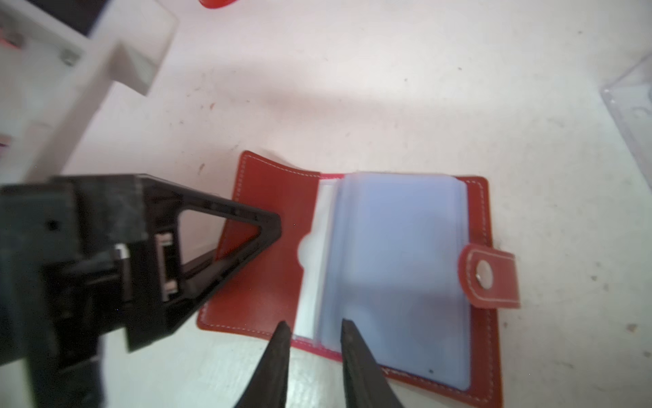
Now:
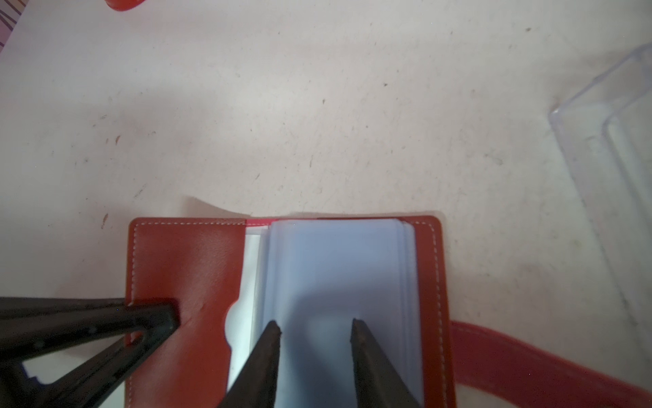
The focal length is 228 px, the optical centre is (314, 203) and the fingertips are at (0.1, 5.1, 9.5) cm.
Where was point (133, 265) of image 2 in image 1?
[239, 189]
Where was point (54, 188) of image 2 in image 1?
[150, 144]
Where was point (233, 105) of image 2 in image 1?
[322, 81]
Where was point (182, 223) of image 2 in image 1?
[274, 166]
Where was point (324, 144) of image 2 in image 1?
[407, 111]
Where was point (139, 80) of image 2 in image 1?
[231, 61]
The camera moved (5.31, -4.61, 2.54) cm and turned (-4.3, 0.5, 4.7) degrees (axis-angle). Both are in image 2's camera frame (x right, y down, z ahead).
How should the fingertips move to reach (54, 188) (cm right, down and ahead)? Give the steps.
In image 1: (150, 144)
Lens distortion: small
Corrected for the turn = (150, 144) rotated by (4.3, -0.5, -4.7) degrees = (138, 139)
Disparity in x = 138 - 54 = 84 px
Pixels from centre = 138 - 314 = -176 px
Depth = (focal length * move right - pixels from centre * move ahead) / disparity = (228 * 5.31 - (-176) * 2.54) / 84 = (1210.68 - (-447.04)) / 84 = 1657.72 / 84 = 19.7 cm
Right of the camera = (x - centre x) * depth / focal length = (54 - 314) * 19.7 / 228 = -22.5 cm
Down from the camera = (y - centre y) * depth / focal length = (188 - 203) * 19.7 / 228 = -1.3 cm
Offset = (right, down, depth) - fingertips = (-22.5, -1.3, 19.7) - (0.1, 5.1, 9.5) = (-22.6, -6.4, 10.2) cm
Would the fingertips close on that exact spot? no
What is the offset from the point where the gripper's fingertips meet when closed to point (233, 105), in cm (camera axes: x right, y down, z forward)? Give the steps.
In image 1: (322, 81)
Lens distortion: small
Corrected for the turn = (322, 81) rotated by (4.3, -0.5, -4.7) degrees = (309, 58)
Disparity in x = 309 - 233 = 76 px
Pixels from centre = 309 - 314 = -5 px
Depth = (focal length * move right - pixels from centre * move ahead) / disparity = (228 * 5.31 - (-5) * 2.54) / 76 = (1210.68 - (-12.7)) / 76 = 1223.38 / 76 = 16.1 cm
Right of the camera: about -5.7 cm
Down from the camera: about -6.5 cm
Offset = (right, down, depth) - fingertips = (-5.7, -6.5, 16.1) - (0.1, 5.1, 9.5) = (-5.8, -11.6, 6.6) cm
Would the fingertips close on that exact spot? no
